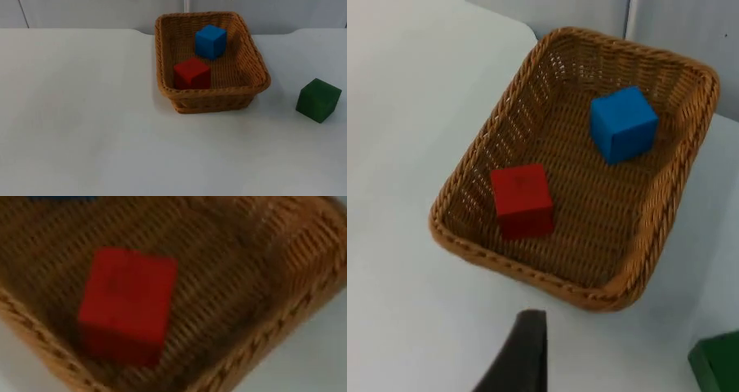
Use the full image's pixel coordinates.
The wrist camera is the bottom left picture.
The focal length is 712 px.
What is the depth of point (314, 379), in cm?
44.9
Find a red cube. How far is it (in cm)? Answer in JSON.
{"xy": [127, 305], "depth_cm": 39.9}
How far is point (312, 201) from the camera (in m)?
0.427
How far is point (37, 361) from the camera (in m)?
0.455
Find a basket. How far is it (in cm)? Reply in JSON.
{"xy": [313, 212], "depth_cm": 42.9}
